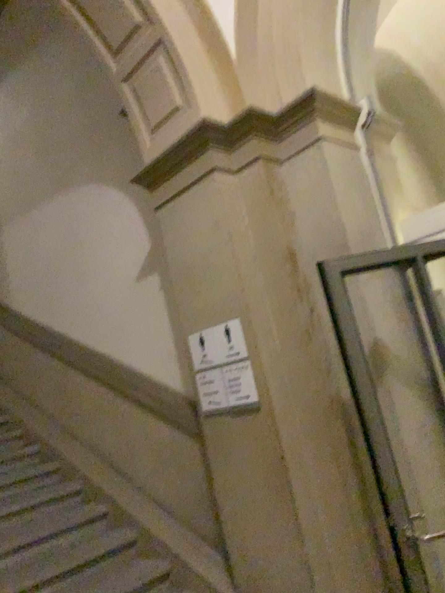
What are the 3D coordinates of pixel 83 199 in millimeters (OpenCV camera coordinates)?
(-1183, -780, 4230)

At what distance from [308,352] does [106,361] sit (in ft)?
6.26

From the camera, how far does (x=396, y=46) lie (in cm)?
457

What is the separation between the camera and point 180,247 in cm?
279

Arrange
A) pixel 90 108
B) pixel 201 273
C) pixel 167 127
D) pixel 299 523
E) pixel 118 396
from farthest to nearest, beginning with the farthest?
pixel 90 108
pixel 118 396
pixel 167 127
pixel 201 273
pixel 299 523

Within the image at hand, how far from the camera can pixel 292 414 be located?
2.40 metres

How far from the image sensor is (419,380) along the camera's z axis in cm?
237

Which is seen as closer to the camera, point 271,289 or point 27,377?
point 271,289

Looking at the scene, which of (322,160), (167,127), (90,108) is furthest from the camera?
(90,108)

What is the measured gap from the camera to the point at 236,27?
260 cm

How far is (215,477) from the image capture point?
2.72 m

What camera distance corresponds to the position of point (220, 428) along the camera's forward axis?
2.65 meters

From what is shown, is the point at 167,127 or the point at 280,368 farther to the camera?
the point at 167,127

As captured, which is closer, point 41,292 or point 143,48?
point 143,48

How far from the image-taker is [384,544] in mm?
2236

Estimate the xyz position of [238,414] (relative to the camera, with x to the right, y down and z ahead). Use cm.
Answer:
(9, 64, 252)

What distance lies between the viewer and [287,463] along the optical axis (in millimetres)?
2363

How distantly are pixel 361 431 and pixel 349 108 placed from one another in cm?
164

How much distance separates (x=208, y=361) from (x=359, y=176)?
1247mm

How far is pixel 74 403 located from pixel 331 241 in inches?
108

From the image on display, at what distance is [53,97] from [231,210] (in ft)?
9.51

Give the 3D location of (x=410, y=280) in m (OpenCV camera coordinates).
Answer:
(0.97, -0.05, 2.54)

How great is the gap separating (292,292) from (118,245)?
185 centimetres
